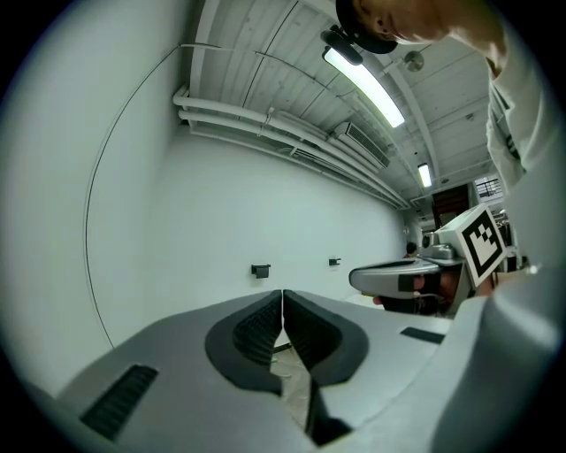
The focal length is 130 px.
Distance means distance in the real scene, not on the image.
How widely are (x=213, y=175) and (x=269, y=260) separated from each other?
1120 millimetres

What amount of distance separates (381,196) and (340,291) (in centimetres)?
275.9

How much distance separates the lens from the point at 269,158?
169.9 centimetres

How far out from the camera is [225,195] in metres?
1.345

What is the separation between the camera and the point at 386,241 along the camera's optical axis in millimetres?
2946

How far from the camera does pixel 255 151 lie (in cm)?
161.7

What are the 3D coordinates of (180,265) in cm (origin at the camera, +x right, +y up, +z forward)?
(-93.1, -37.4, 102.5)

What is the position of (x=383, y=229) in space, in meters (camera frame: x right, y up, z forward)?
(2.608, -0.115, 2.970)

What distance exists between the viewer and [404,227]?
4104 mm

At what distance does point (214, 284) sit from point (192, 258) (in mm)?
320

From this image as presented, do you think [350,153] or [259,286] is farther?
[350,153]

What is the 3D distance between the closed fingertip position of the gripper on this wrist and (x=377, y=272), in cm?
10.2

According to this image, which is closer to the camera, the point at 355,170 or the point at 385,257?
the point at 355,170

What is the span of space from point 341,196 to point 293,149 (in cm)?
123.7

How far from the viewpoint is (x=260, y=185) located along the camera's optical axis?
1564 millimetres

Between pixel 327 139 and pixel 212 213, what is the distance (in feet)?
5.577

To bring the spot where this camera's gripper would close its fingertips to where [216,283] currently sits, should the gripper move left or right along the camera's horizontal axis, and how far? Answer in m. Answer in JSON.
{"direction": "left", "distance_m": 0.642}

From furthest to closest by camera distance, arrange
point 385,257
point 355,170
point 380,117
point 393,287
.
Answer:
point 385,257, point 355,170, point 380,117, point 393,287

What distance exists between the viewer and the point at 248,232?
139.1 cm

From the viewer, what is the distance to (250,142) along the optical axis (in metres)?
1.569

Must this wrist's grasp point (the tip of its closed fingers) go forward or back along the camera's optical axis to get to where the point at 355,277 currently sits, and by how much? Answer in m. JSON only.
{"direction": "forward", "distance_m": 0.035}

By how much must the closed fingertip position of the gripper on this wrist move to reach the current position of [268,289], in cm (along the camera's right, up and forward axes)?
(-16.1, -65.4, 126.1)

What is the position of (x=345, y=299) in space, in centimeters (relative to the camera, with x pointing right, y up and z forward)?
(102.2, -121.0, 188.8)

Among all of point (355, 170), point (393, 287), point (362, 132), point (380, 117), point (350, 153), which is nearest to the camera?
point (393, 287)

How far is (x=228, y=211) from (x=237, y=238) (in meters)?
0.302

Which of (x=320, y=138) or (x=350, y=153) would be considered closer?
(x=320, y=138)

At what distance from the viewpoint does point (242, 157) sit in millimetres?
1519
